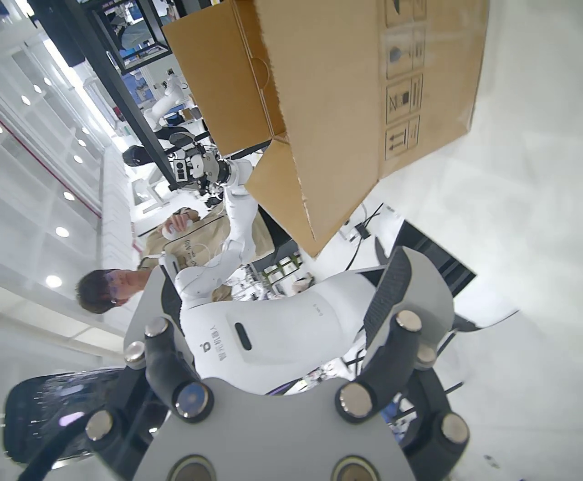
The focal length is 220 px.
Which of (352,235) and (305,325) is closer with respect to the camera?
(305,325)

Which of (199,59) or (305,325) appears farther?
(305,325)

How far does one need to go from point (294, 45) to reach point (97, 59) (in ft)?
2.574

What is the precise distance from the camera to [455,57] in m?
0.194

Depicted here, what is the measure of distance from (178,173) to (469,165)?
0.643 meters

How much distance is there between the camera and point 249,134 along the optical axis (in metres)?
0.462

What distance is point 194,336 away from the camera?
463 mm

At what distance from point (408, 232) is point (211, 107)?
823 millimetres

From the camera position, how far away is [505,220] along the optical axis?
274 millimetres

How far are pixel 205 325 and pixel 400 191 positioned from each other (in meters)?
0.495

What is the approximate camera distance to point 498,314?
66.8 centimetres

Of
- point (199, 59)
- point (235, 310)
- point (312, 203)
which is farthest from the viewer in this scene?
point (235, 310)

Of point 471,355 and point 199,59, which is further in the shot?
point 471,355

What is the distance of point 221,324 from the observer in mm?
475

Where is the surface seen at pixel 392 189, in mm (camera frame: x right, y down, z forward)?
(244, -112, 451)

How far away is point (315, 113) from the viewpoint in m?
0.149

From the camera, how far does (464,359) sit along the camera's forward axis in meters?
1.193

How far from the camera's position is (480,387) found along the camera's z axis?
1.130 meters

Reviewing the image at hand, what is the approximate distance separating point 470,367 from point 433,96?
62.64 inches

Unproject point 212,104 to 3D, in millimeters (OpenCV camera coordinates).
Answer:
(-125, -267, 409)

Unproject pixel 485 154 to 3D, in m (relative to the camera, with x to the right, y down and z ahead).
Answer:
(0.271, -0.116, 0.258)

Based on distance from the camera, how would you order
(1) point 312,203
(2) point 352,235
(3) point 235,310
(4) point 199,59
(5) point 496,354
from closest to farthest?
1. (1) point 312,203
2. (4) point 199,59
3. (3) point 235,310
4. (5) point 496,354
5. (2) point 352,235

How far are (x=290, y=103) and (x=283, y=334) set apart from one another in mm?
480
